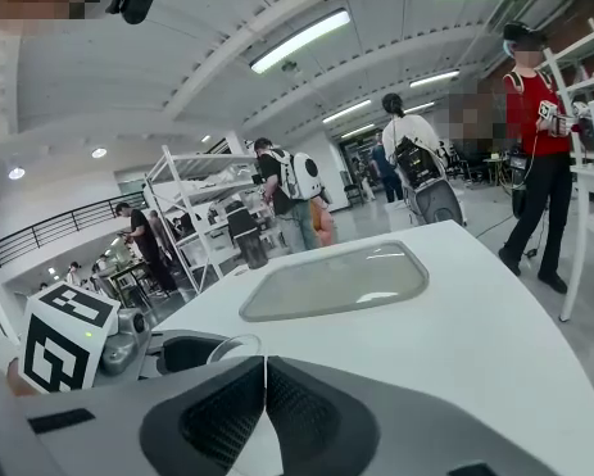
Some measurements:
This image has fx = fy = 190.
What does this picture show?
It shows a wide-angle view from a gripper over a white table, with several people standing and working in a large room behind it.

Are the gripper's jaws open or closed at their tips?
The jaws look closed, with their tips together.

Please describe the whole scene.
A gripper with dark textured jaws points at a white table that has a shallow, rounded, greyish tray-like shape on it, and a white block with black square markers is at the left. Beyond the table, several people stand among white shelves, some with equipment on their backs, and one at the right wears a red top. The room has a high pale ceiling with long strip lights and a dark railing on the left.

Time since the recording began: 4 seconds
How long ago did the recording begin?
The recording began 4 seconds ago.

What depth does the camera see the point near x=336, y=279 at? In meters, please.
0.41 metres

